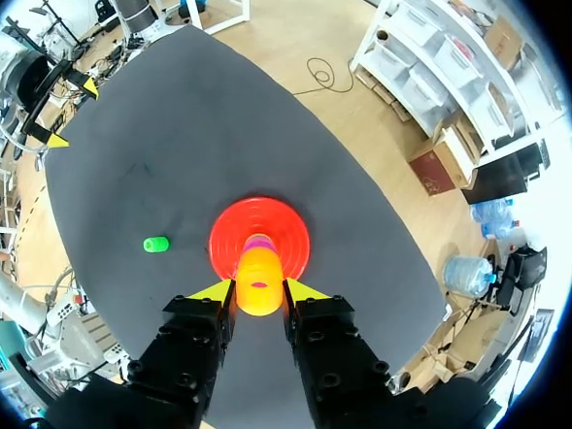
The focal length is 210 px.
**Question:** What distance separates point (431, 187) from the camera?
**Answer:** That's 116.1 centimeters.

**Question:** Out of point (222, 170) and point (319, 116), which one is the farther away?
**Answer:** Point (319, 116) is deeper.

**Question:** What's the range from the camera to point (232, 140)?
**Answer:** The camera is 36.7 centimeters from point (232, 140).

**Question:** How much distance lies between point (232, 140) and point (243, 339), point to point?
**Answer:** Somewhere around 38.7 centimeters.

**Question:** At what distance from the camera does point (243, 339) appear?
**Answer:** Roughly 33.9 centimeters from the viewpoint.

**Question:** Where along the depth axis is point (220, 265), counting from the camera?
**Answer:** Roughly 33.2 centimeters.

